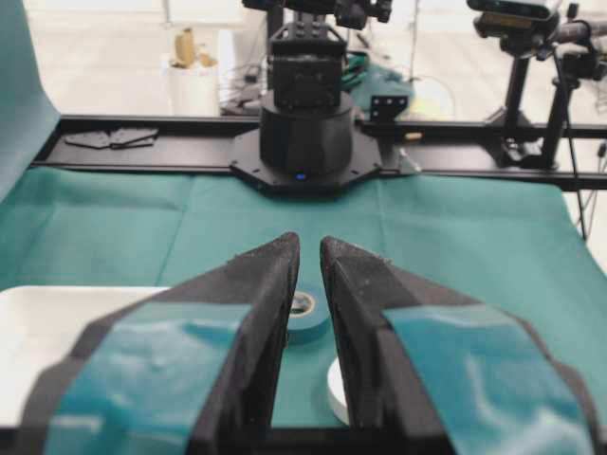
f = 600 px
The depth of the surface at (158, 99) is 295.8 cm.
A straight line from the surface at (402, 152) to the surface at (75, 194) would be 45.6 cm long.
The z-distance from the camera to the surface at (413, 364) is 8.3 cm.
